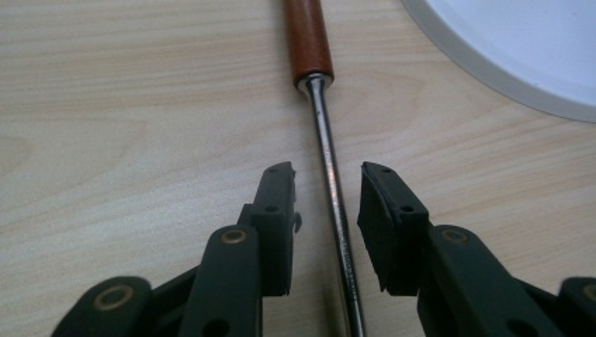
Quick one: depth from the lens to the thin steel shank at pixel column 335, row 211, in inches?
About 3.7 in.

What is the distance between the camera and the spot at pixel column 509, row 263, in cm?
About 12.8 cm.

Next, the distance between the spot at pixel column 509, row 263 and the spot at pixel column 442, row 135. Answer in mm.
About 62 mm.

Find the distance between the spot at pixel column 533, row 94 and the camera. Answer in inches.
About 5.7 in.

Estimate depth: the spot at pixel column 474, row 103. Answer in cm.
About 15.0 cm.

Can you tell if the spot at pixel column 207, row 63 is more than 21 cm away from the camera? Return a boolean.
False

